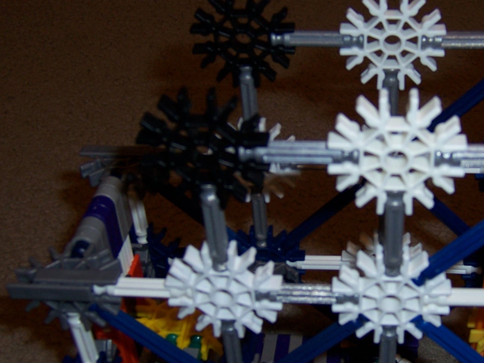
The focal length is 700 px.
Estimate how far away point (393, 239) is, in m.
0.203
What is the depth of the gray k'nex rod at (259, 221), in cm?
30.8
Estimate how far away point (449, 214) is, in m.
0.300
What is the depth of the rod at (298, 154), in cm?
19.5
